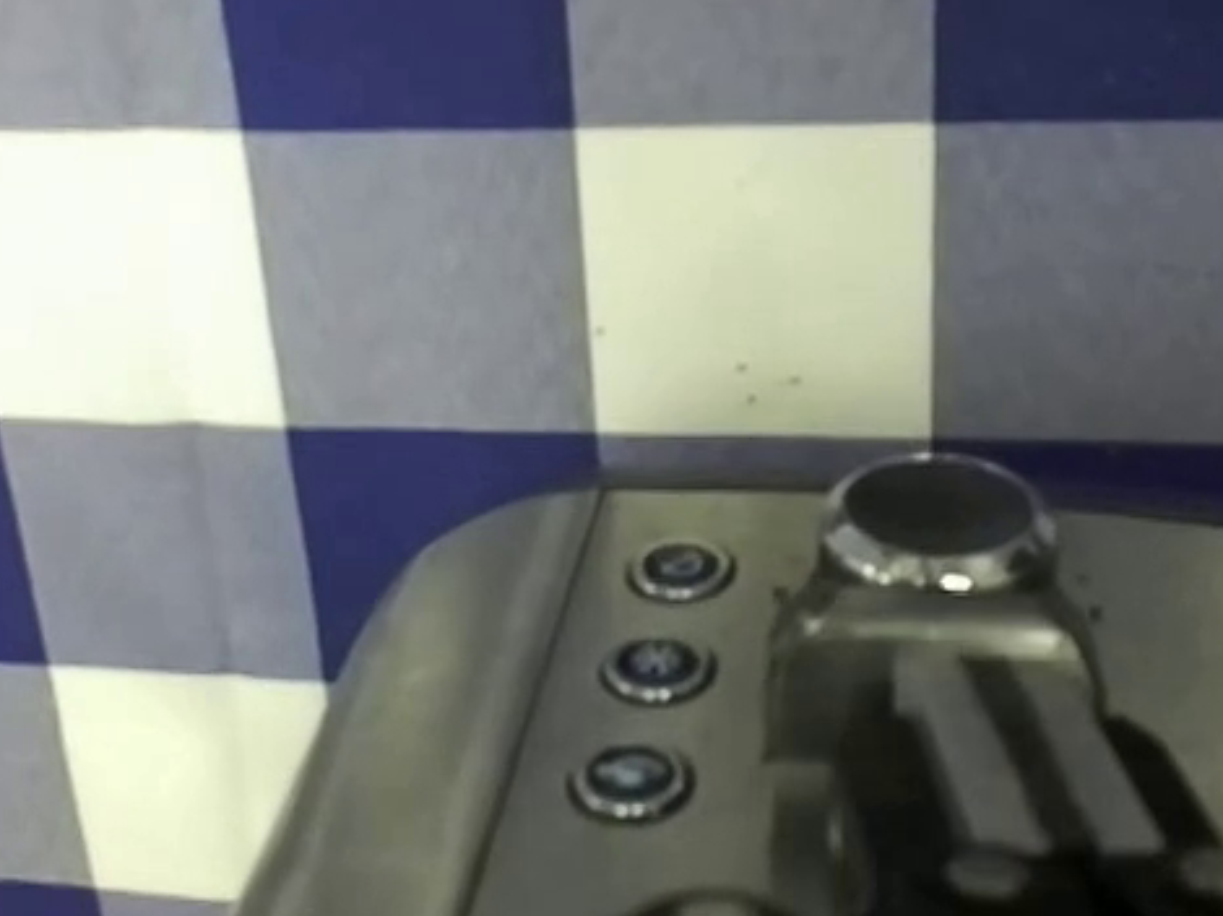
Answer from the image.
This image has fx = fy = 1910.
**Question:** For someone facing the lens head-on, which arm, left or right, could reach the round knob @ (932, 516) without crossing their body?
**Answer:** left

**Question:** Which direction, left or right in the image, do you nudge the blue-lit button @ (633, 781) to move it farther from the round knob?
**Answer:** left

